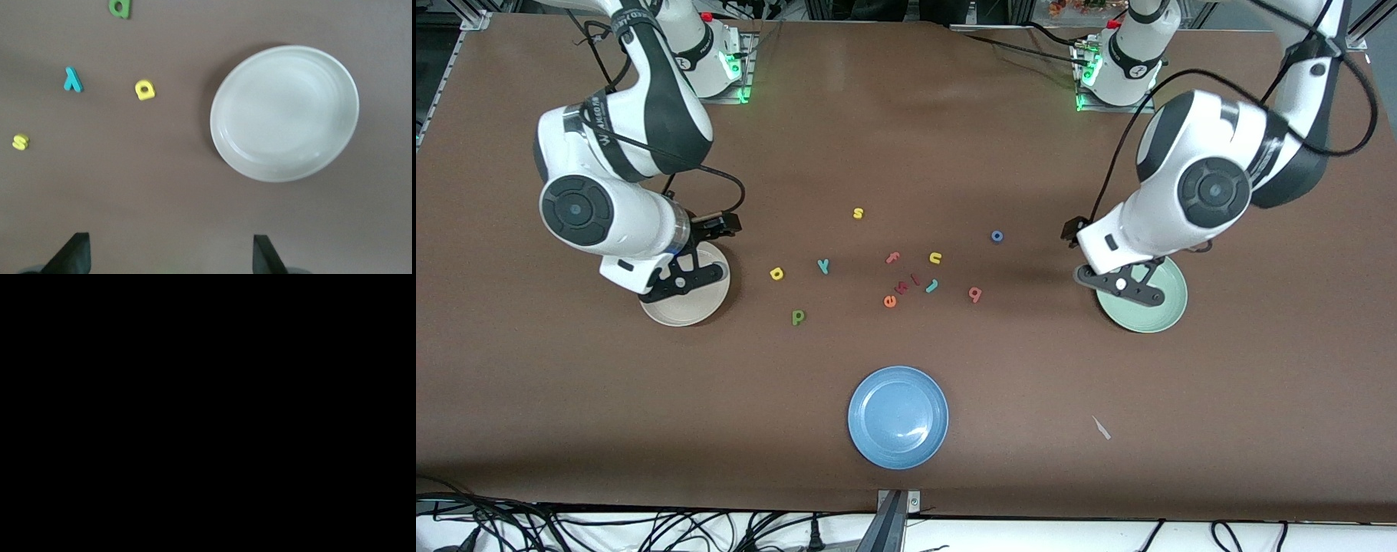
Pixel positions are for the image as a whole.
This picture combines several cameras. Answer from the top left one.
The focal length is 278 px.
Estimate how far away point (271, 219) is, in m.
0.486
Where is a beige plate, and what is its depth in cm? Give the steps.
Location: (284, 114)
Endpoints: (209, 113), (359, 113)
Size in the image = 359 - 209 = 150 px
True size ≈ 19.8 cm
Distance = focal length * true size / size in the image = 278 * 19.8 / 150 = 36.7 cm
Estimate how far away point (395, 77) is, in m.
0.367
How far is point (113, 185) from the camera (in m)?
0.473
